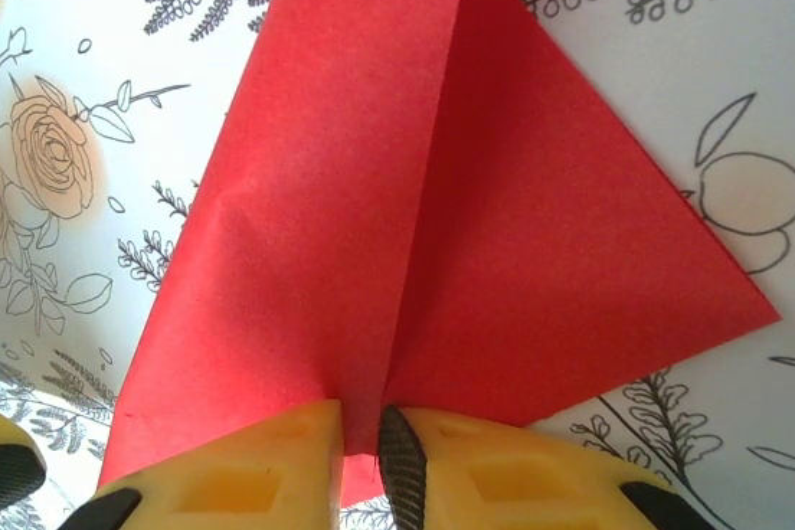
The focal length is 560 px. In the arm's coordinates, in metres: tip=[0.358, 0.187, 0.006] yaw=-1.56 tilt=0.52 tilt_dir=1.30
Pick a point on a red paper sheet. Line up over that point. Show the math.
Red paper sheet: at (556, 274)
Where the gripper would land: (380, 422)
Error right in the image ≈ 0.026 m
Error up in the image ≈ 0.034 m
Image right, in the arm's axes = (cos(yaw), sin(yaw)) = (cos(-1.56), sin(-1.56)) = (0.011, -1.000)
Image up, in the arm's axes = (-sin(yaw), cos(yaw)) = (1.000, 0.011)
Move = error right * image right + error up * image up = 0.026 * (0.011, -1.000) + 0.034 * (1.000, 0.011) = (0.034, -0.026) m
New position = tip + move = (0.358, 0.187) + (0.034, -0.026) = (0.392, 0.161) m
Length of the move = sqrt(0.034^2 + (-0.026)^2) = 0.043 m
Already lined up (within 0.02 m)? 0.043 >= 0.02, so no
